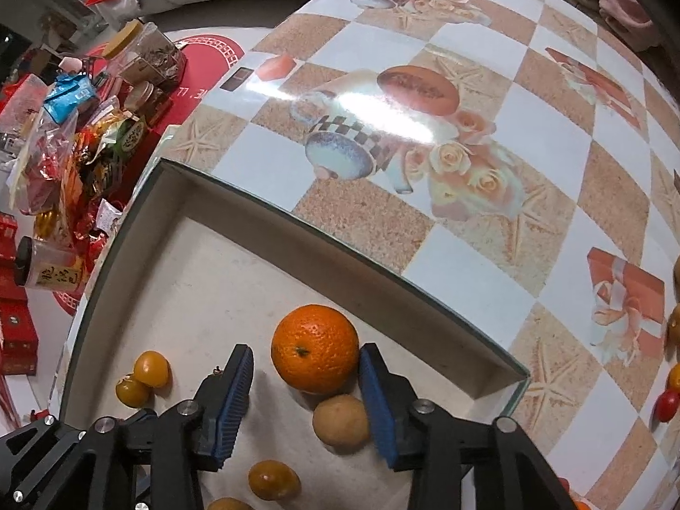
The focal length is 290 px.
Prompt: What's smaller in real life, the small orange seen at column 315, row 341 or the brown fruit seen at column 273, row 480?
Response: The brown fruit

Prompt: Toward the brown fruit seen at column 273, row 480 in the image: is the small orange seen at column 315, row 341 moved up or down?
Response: Down

